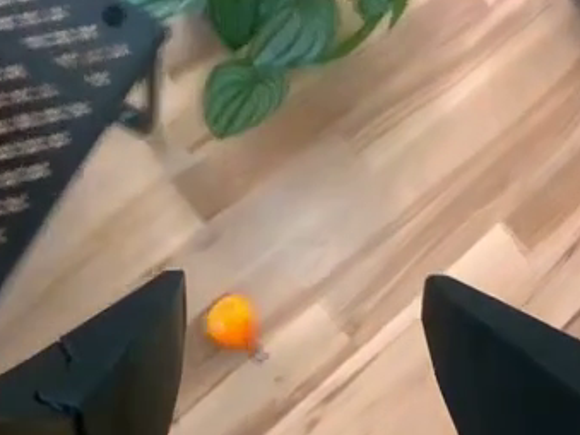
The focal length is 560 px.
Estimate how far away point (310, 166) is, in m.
0.393
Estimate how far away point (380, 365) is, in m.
0.380
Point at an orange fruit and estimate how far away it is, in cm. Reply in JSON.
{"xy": [231, 315], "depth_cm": 34.8}
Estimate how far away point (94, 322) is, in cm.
8.2
